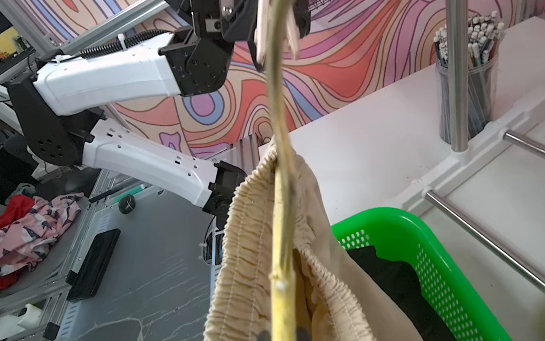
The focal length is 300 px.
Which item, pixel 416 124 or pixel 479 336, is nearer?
pixel 479 336

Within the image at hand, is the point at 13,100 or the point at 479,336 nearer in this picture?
the point at 479,336

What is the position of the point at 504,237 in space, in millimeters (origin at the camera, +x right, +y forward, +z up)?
(324, 414, -88)

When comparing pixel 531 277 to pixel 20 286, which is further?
pixel 20 286

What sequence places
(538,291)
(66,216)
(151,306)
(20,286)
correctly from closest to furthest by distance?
(538,291) → (151,306) → (20,286) → (66,216)

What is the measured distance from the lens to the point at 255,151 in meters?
0.794

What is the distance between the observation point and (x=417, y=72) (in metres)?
0.728

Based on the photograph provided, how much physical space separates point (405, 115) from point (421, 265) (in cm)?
36.5

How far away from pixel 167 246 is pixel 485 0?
921 millimetres

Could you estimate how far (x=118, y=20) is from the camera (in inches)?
24.84

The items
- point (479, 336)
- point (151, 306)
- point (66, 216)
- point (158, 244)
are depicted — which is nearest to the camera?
point (479, 336)

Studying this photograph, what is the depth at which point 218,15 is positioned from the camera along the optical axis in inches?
10.83

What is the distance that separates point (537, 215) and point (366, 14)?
1.682 ft

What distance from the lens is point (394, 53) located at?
76.5cm

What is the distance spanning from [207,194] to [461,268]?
0.390m

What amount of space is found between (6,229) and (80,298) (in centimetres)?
50.3

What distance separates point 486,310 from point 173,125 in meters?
0.737

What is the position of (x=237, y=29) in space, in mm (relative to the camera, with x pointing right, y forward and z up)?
(-29, 257, 110)

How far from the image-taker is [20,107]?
0.389 m

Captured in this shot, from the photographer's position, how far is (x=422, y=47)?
762mm

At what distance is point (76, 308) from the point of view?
2.245 feet

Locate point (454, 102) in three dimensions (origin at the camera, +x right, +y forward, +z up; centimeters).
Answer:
(25.3, 41.4, 8.8)

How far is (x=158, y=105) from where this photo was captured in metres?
0.769
